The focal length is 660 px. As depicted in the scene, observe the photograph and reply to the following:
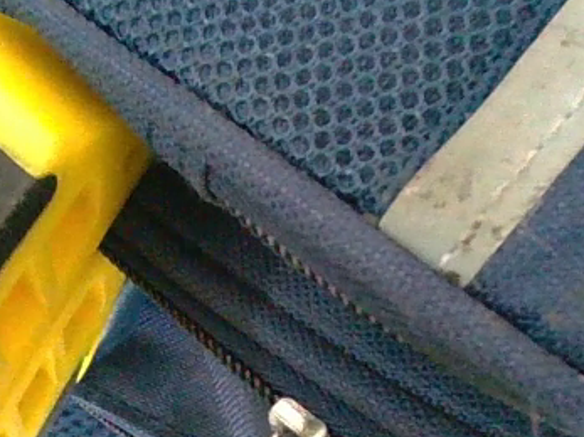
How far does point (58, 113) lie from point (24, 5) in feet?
0.073

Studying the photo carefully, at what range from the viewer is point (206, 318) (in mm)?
90

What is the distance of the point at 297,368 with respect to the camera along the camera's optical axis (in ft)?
0.289

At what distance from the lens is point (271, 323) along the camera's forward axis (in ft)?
0.291

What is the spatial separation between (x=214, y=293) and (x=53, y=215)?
0.028 metres

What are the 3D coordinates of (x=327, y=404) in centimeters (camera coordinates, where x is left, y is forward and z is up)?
(-0.5, 8.6, -2.5)

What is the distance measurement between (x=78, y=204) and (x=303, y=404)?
0.039 metres

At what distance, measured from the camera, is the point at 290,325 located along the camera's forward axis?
0.088m

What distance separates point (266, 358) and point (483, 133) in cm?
4.1

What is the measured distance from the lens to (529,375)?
6.9 centimetres

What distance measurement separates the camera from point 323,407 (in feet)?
0.284

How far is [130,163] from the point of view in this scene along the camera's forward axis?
85 millimetres

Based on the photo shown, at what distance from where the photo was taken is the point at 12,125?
0.065m

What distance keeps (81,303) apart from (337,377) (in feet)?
0.119

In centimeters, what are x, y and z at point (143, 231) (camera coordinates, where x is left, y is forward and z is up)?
(2.1, 9.4, -0.2)

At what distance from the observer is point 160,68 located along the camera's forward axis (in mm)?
82

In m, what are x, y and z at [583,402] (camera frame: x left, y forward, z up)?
(-0.031, 0.067, -0.019)

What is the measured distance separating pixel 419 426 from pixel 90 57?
0.061m
